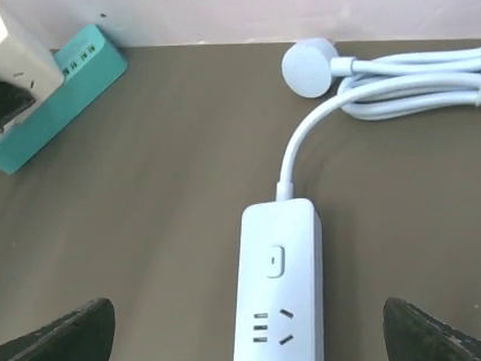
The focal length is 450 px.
If a cord tied at the lens exactly reached the pale power strip near (277, 359), would it be too short for the teal strip near (54, 101)?
Answer: yes
Does a rightward nudge carry the teal strip near (54, 101) toward the centre or away from the centre of the image?
Answer: toward the centre
If a hand at the photo's centre reaches for the teal strip near (54, 101), does it go right or left?
Answer: left
If a waterline drawn on the image rose steadily from its bottom edge, which of the pale power strip near (277, 359) or the teal strip near (54, 101) would it reach first?
Answer: the pale power strip
